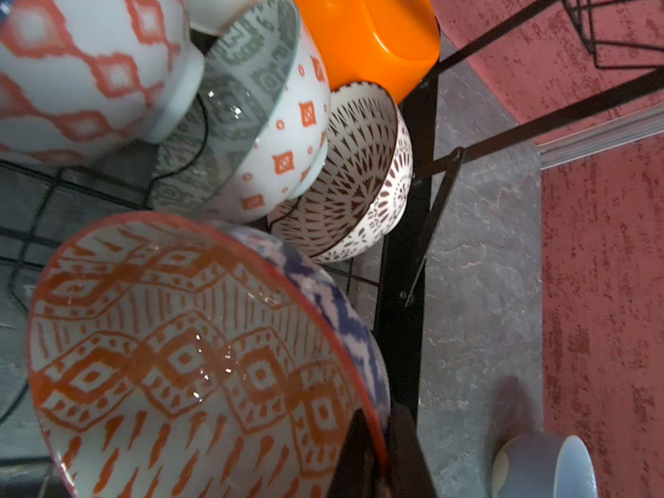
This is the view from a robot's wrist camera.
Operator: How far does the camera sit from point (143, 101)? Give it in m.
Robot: 0.139 m
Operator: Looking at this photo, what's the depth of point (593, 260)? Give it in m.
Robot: 0.533 m
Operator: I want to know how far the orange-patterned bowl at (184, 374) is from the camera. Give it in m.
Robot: 0.151 m
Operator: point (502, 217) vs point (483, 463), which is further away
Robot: Point (502, 217)
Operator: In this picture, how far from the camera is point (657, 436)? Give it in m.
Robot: 0.415 m
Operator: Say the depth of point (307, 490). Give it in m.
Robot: 0.130 m
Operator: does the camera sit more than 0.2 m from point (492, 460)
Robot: Yes
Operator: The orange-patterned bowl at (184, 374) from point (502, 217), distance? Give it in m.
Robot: 0.461 m
